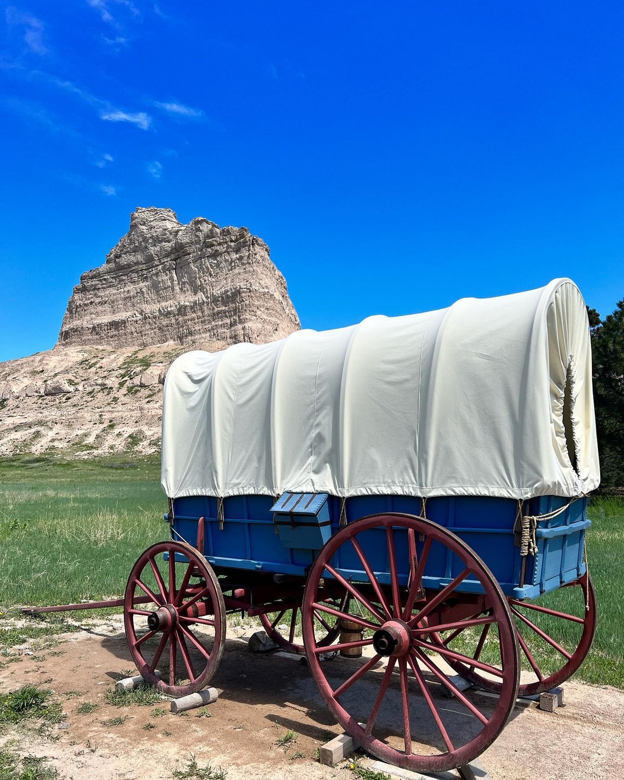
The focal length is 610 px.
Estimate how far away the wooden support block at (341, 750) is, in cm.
443.8
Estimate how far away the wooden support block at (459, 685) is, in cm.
589.5
